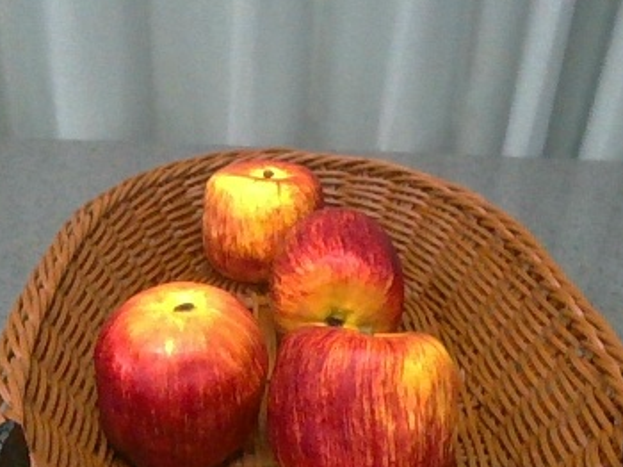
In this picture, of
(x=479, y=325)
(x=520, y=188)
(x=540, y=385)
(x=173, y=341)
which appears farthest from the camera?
(x=520, y=188)

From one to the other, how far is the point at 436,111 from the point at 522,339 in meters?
0.400

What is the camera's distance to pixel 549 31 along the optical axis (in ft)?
2.122

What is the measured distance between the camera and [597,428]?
256 mm

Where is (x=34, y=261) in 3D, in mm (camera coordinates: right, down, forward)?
(-178, 18, 444)

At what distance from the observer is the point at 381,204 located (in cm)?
44.1

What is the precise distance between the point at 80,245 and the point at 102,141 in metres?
0.353

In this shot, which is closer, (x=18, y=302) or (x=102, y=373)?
(x=102, y=373)

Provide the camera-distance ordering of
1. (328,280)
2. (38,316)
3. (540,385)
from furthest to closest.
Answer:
(328,280) > (540,385) > (38,316)

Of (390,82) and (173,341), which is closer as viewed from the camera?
(173,341)

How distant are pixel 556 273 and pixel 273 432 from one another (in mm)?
155

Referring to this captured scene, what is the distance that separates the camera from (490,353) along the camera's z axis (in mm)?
341

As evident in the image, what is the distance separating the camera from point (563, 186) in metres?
0.630

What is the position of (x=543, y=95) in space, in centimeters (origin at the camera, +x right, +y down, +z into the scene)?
(20.9, -12.4, 67.3)

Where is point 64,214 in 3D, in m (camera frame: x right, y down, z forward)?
(-0.181, -0.014, 0.511)

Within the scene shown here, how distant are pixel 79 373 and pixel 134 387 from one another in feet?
0.179

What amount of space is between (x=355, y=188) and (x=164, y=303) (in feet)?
0.671

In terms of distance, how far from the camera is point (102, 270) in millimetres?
354

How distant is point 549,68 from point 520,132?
0.204 ft

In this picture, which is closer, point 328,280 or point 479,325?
point 328,280

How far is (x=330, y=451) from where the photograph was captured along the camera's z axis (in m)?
0.237

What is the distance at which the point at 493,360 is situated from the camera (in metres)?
0.336

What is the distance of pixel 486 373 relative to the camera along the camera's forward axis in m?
0.335
